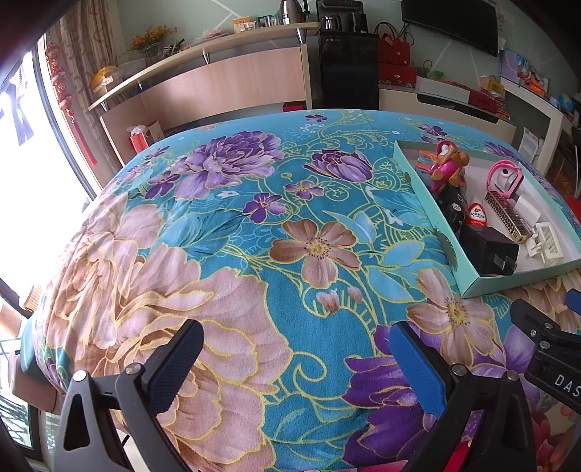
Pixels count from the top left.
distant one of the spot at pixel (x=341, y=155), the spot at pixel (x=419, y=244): the spot at pixel (x=341, y=155)
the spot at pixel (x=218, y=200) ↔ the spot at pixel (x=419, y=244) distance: 9 inches
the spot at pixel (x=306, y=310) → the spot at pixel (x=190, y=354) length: 4 inches
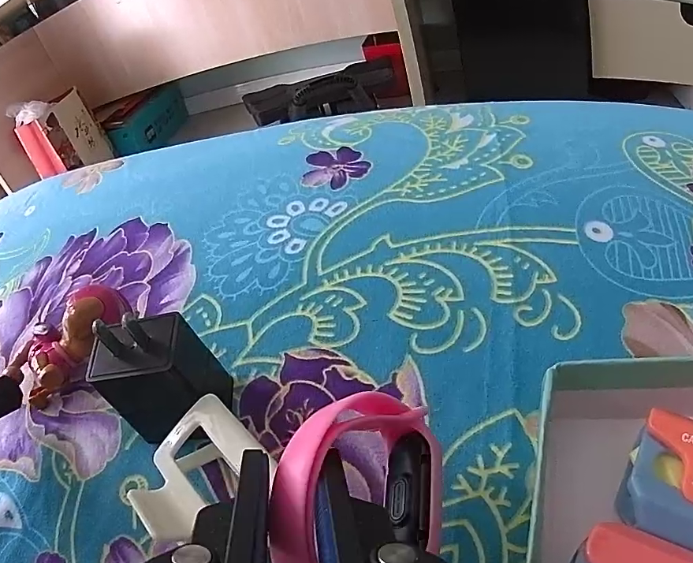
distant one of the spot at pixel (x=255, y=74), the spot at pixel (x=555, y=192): the spot at pixel (x=255, y=74)
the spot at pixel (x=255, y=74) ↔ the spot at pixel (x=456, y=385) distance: 62 inches
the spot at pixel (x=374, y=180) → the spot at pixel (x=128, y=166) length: 10 inches
